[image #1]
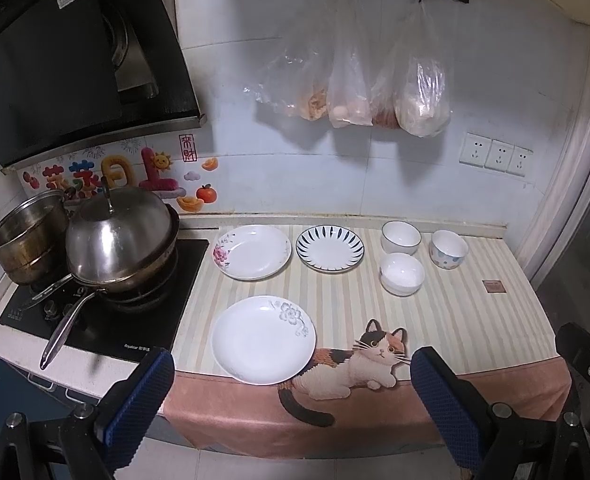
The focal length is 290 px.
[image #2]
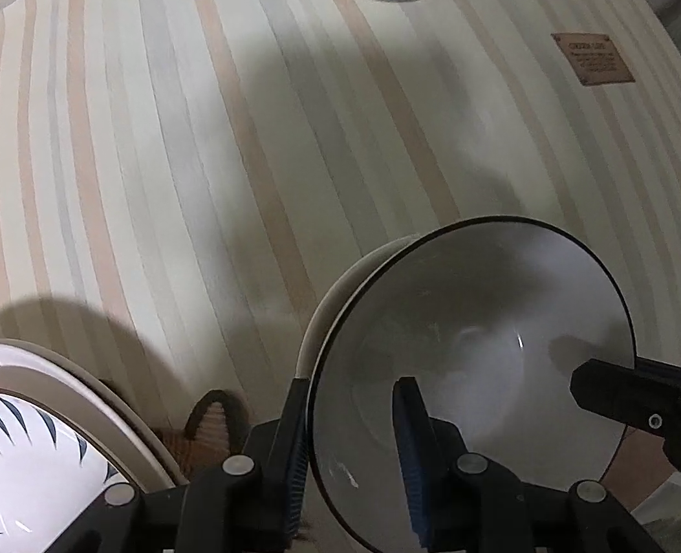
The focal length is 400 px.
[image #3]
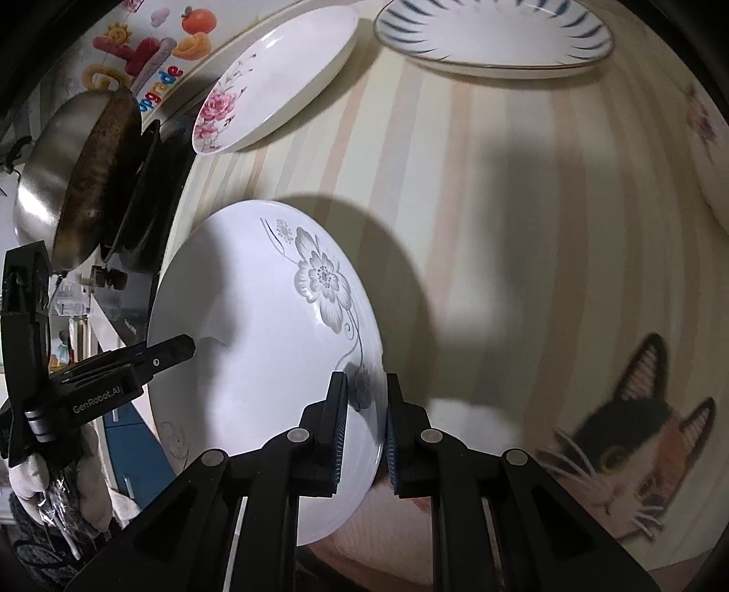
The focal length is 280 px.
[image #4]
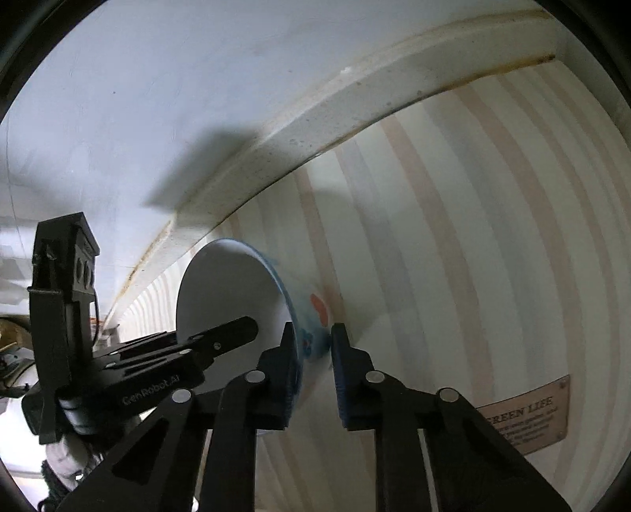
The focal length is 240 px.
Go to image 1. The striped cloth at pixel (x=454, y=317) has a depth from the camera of 608 mm.
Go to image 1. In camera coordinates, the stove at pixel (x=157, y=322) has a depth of 595 mm.
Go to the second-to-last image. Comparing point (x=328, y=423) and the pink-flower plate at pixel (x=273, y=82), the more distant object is the pink-flower plate at pixel (x=273, y=82).
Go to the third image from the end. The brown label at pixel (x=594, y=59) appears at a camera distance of 230 mm.
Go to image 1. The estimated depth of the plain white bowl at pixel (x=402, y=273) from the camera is 670 mm.
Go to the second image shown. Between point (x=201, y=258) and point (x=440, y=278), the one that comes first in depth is point (x=440, y=278).
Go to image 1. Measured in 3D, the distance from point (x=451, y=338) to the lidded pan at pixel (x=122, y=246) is 740 mm.
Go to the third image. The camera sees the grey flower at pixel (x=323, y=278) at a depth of 135 mm.
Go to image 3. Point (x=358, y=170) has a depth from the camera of 156 mm.
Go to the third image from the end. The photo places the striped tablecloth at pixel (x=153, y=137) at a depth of 194 mm.
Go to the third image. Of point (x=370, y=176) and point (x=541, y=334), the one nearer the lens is point (x=541, y=334).
